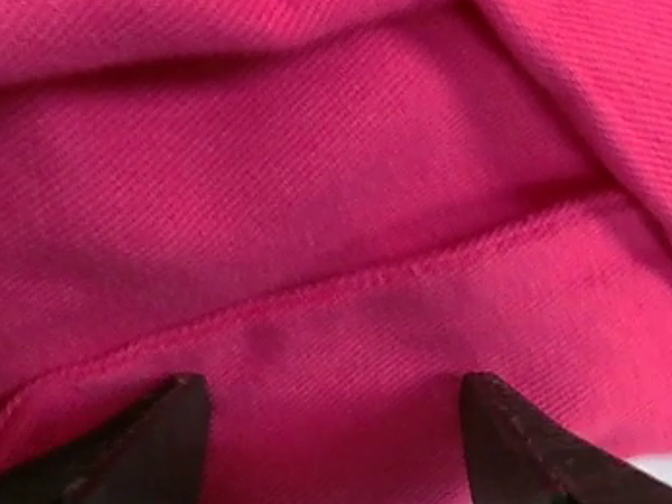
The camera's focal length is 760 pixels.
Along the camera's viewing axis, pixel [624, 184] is 13.2 cm out.
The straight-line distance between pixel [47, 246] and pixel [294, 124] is 4.4 cm.
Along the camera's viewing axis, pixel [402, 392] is 14.3 cm out.
